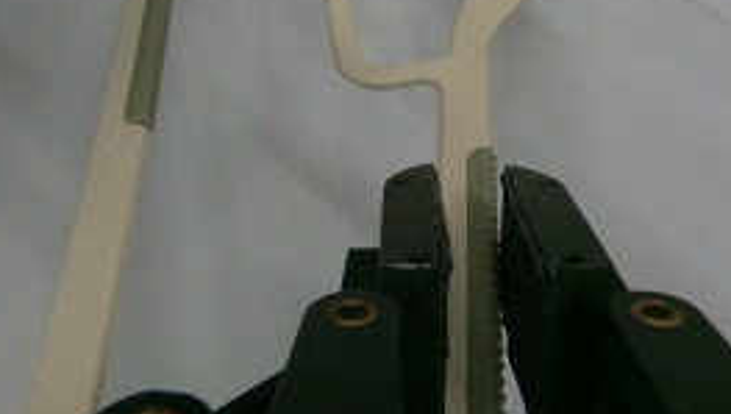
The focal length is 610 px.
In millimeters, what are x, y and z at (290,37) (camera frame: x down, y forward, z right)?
(-58, 207, -25)

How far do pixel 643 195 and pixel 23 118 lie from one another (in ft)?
0.630

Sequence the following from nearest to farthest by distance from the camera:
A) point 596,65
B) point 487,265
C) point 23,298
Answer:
point 487,265 < point 23,298 < point 596,65

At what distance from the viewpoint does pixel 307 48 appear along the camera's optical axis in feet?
0.673

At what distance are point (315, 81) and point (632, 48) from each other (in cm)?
11.7

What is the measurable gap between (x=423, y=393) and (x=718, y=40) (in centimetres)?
21.0

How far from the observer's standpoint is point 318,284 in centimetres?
16.8

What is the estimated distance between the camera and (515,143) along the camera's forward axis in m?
0.192

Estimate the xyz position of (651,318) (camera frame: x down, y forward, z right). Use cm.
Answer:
(1.3, 6.6, 3.2)

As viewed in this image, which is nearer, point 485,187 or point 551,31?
point 485,187

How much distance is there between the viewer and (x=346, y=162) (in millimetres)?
186

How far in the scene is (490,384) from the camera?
3.31 inches

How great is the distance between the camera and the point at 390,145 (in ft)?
0.619

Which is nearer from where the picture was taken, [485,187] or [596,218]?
[485,187]

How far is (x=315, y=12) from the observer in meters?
0.213

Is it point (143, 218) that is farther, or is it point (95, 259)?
point (143, 218)

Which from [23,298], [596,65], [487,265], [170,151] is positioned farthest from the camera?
[596,65]

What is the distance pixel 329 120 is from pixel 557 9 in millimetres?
100

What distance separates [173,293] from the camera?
165mm

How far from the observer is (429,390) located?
3.02 inches

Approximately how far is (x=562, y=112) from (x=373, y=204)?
7.4 centimetres

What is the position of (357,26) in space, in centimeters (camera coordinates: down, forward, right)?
(-6.4, 21.0, -0.3)

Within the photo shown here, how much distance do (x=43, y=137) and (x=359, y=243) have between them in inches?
3.90
